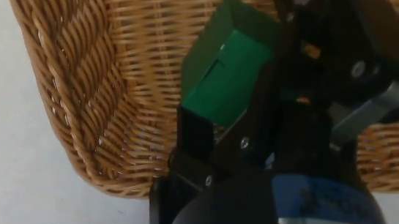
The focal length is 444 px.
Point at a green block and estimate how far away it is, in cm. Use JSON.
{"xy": [225, 72], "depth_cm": 21.8}
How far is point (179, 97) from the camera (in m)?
0.29
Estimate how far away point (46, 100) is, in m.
0.24
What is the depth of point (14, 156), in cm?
34.7
